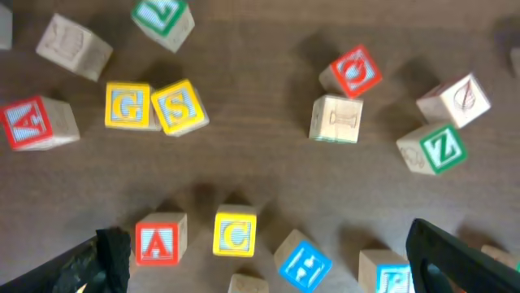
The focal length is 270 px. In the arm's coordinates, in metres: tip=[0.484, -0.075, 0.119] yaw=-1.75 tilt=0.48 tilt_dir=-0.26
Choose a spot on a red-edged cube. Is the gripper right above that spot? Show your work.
Red-edged cube: at (351, 76)
Spot straight below the gripper: (252, 191)
Gap right in the picture ≈ 0.071 m
Gap up in the picture ≈ 0.089 m
Picture right, in the arm's axes = (cos(yaw), sin(yaw)) = (cos(-1.75), sin(-1.75)) = (-0.178, -0.984)
Picture up, in the arm's axes = (-sin(yaw), cos(yaw)) = (0.984, -0.178)
Move = gap right * picture right + gap up * picture up = 0.071 * (-0.178, -0.984) + 0.089 * (0.984, -0.178) = (0.075, -0.086) m
New position = tip + move = (0.484, -0.075) + (0.075, -0.086) = (0.559, -0.161) m
Distance to move = sqrt(0.075^2 + (-0.086)^2) = 0.114 m
Lined up (within 0.02 m)? 0.114 >= 0.02, so no
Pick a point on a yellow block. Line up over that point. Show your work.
Yellow block: at (127, 110)
Spot straight below the gripper: (252, 191)
Gap right in the picture ≈ -0.090 m
Gap up in the picture ≈ 0.061 m
Picture right, in the arm's axes = (cos(yaw), sin(yaw)) = (cos(-1.75), sin(-1.75)) = (-0.178, -0.984)
Picture up, in the arm's axes = (-sin(yaw), cos(yaw)) = (0.984, -0.178)
Move = gap right * picture right + gap up * picture up = -0.090 * (-0.178, -0.984) + 0.061 * (0.984, -0.178) = (0.076, 0.078) m
New position = tip + move = (0.484, -0.075) + (0.076, 0.078) = (0.560, 0.003) m
Distance to move = sqrt(0.076^2 + 0.078^2) = 0.109 m
Already lined up (within 0.02 m)? 0.109 >= 0.02, so no
